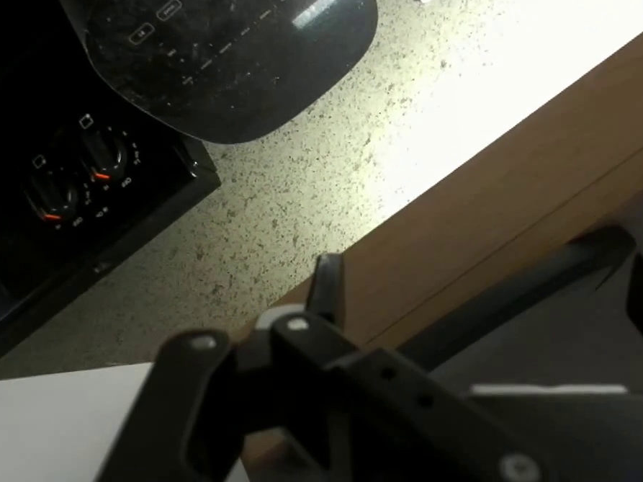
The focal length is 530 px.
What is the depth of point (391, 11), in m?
0.670
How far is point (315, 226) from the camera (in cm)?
64.4
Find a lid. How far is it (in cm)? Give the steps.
Position in the image: (518, 295)
Edges: (506, 278), (524, 311)
Size in the image = √((524 - 506)² + (311 - 278)²) = 38 px
Physical size ≈ 1.8 cm
Distance from the camera = focal length · physical size / size in the image = 530 · 1.8 / 38 = 25.1 cm
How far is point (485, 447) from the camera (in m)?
0.073
